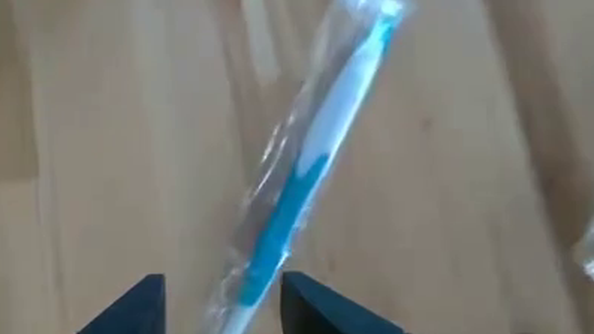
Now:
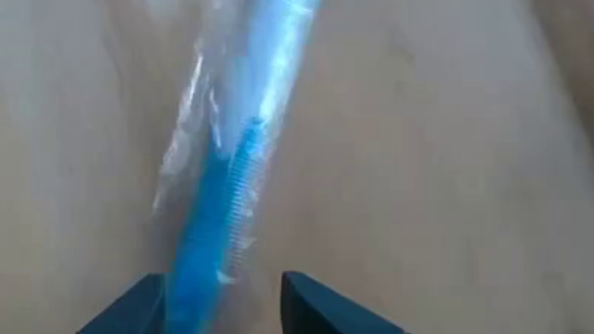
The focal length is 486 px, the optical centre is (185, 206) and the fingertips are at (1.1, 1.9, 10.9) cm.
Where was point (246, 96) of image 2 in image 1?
[317, 140]
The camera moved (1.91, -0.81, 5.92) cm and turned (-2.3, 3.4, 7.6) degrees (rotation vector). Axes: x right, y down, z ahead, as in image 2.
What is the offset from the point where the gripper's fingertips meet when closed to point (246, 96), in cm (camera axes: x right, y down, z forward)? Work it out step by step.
Match in image 1: (317, 140)
Lens distortion: small
Corrected for the turn = (317, 140) rotated by (2.3, -3.4, -7.6) degrees = (276, 106)
Shift in x = 276 - 246 = 30 px
Pixels from centre = 276 - 185 = 91 px
Depth = (focal length · move right - pixels from centre · move ahead) / shift = (486 · 1.91 - 91 · 5.92) / 30 = (928.26 - 538.72) / 30 = 389.54 / 30 = 13.0 cm
Right of the camera = (x - centre x) · depth / focal length = (246 - 185) · 13.0 / 486 = 1.6 cm
Down from the camera = (y - centre y) · depth / focal length = (96 - 206) · 13.0 / 486 = -2.9 cm
Offset = (right, down, depth) - fingertips = (1.6, -2.9, 13.0) - (1.1, 1.9, 10.9) = (0.5, -4.8, 2.1) cm
Between the fingers? no
